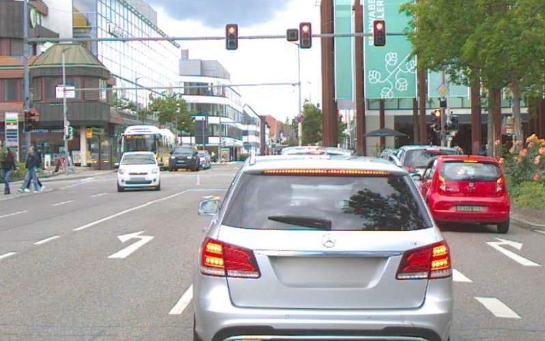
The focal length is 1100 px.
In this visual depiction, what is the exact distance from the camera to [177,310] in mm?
10573

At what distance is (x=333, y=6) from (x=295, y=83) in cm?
572

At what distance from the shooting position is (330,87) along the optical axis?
75630mm

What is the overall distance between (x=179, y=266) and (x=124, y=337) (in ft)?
18.5

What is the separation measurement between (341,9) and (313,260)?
69.8 meters

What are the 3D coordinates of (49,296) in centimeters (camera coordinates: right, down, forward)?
(-231, 124, 1161)

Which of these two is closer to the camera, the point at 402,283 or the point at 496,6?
the point at 402,283

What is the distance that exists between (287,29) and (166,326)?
120 ft

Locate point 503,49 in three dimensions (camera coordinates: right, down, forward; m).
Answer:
(6.74, -3.36, 31.85)

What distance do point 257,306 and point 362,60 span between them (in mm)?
69271

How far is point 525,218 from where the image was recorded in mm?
23933

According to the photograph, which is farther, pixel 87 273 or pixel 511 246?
pixel 511 246

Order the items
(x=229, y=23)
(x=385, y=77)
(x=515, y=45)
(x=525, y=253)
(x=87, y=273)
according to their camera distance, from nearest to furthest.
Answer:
(x=87, y=273), (x=525, y=253), (x=515, y=45), (x=229, y=23), (x=385, y=77)

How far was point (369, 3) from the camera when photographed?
75699mm

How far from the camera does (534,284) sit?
12.8 meters

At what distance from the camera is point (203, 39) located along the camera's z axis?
46.0m

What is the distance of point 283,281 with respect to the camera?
22.8ft

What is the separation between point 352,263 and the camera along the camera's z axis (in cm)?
703

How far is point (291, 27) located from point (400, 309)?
39125mm

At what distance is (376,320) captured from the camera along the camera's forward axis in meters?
6.92

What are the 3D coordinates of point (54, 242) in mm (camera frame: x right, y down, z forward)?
(-3487, 1104, 17875)

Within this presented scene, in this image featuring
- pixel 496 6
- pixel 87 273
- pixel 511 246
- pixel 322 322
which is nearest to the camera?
pixel 322 322

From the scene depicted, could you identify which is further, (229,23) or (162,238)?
(229,23)
